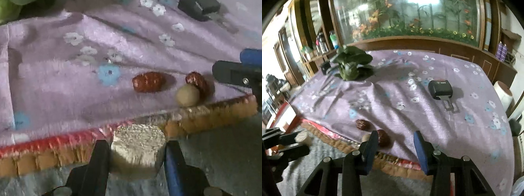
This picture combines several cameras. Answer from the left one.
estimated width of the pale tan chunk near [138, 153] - 2.5cm
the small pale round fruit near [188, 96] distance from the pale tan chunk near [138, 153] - 10.9cm
